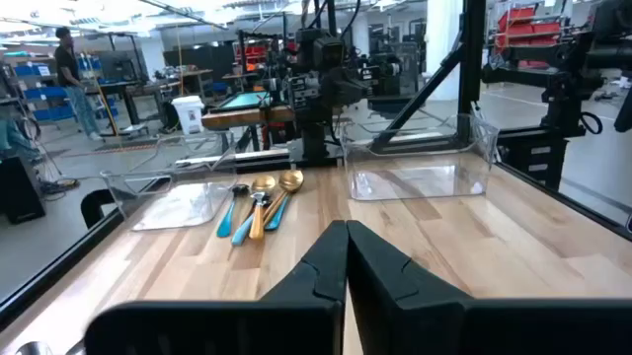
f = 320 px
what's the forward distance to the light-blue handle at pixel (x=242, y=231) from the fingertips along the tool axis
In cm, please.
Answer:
33.8 cm.
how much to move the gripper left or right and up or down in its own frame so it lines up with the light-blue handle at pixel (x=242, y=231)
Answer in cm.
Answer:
Left 12.8 cm, then down 18.6 cm.
